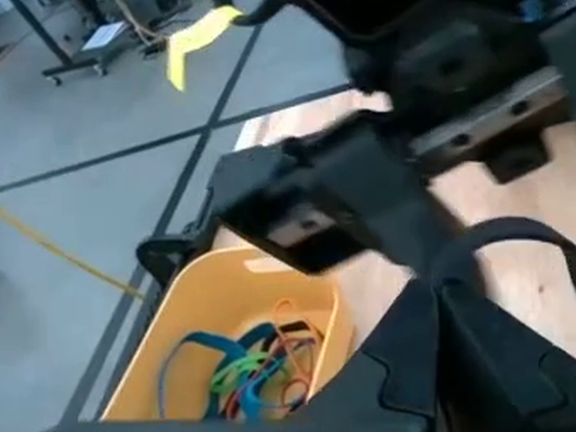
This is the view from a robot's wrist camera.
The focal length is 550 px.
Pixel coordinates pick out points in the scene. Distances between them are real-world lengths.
Question: What's the as-the-crow-flies distance from point column 448, row 109 to point column 55, row 373?
Answer: Around 6.8 ft

Question: Point column 2, row 9 closer than 50 ft to the lens?
Answer: Yes

Question: What depth does the camera see point column 19, row 268 at?
Answer: Around 8.7 ft

